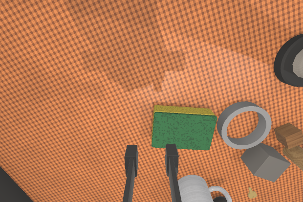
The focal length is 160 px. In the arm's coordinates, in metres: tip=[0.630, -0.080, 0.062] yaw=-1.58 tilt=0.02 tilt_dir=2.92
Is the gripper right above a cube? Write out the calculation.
Cube: pixel (265, 162)
Spot straight below the gripper: (151, 101)
Error right in the picture: about 0.215 m
Error up in the picture: about -0.105 m
Picture right, in the arm's axes = (cos(yaw), sin(yaw)) = (cos(-1.58), sin(-1.58)) = (-0.009, -1.000)
Picture up, in the arm's axes = (-sin(yaw), cos(yaw)) = (1.000, -0.009)
Move = error right * picture right + error up * picture up = 0.215 * (-0.009, -1.000) + (-0.105) * (1.000, -0.009) = (-0.107, -0.214) m
New position = tip + move = (0.630, -0.080) + (-0.107, -0.214) = (0.523, -0.294) m
Length of the move = sqrt((-0.107)^2 + (-0.214)^2) = 0.239 m
Lined up (within 0.02 m)? 0.239 >= 0.02, so no
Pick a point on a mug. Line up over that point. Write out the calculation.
Mug: pixel (201, 197)
Spot straight below the gripper: (151, 101)
Error right in the picture: about 0.101 m
Error up in the picture: about -0.187 m
Picture right, in the arm's axes = (cos(yaw), sin(yaw)) = (cos(-1.58), sin(-1.58)) = (-0.009, -1.000)
Picture up, in the arm's axes = (-sin(yaw), cos(yaw)) = (1.000, -0.009)
Move = error right * picture right + error up * picture up = 0.101 * (-0.009, -1.000) + (-0.187) * (1.000, -0.009) = (-0.188, -0.099) m
New position = tip + move = (0.630, -0.080) + (-0.188, -0.099) = (0.442, -0.179) m
Length of the move = sqrt((-0.188)^2 + (-0.099)^2) = 0.212 m
Lined up to begin with (within 0.02 m)? 0.212 >= 0.02, so no
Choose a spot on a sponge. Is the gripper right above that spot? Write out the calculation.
Sponge: pixel (183, 127)
Spot straight below the gripper: (151, 101)
Error right in the picture: about 0.056 m
Error up in the picture: about -0.036 m
Picture right, in the arm's axes = (cos(yaw), sin(yaw)) = (cos(-1.58), sin(-1.58)) = (-0.009, -1.000)
Picture up, in the arm's axes = (-sin(yaw), cos(yaw)) = (1.000, -0.009)
Move = error right * picture right + error up * picture up = 0.056 * (-0.009, -1.000) + (-0.036) * (1.000, -0.009) = (-0.037, -0.056) m
New position = tip + move = (0.630, -0.080) + (-0.037, -0.056) = (0.593, -0.136) m
Length of the move = sqrt((-0.037)^2 + (-0.056)^2) = 0.067 m
Lined up (within 0.02 m)? 0.067 >= 0.02, so no
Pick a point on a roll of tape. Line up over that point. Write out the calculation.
Roll of tape: pixel (252, 137)
Spot straight below the gripper: (151, 101)
Error right in the picture: about 0.208 m
Error up in the picture: about -0.077 m
Picture right, in the arm's axes = (cos(yaw), sin(yaw)) = (cos(-1.58), sin(-1.58)) = (-0.009, -1.000)
Picture up, in the arm's axes = (-sin(yaw), cos(yaw)) = (1.000, -0.009)
Move = error right * picture right + error up * picture up = 0.208 * (-0.009, -1.000) + (-0.077) * (1.000, -0.009) = (-0.079, -0.207) m
New position = tip + move = (0.630, -0.080) + (-0.079, -0.207) = (0.551, -0.287) m
Length of the move = sqrt((-0.079)^2 + (-0.207)^2) = 0.222 m
Lined up to begin with (within 0.02 m)? 0.222 >= 0.02, so no
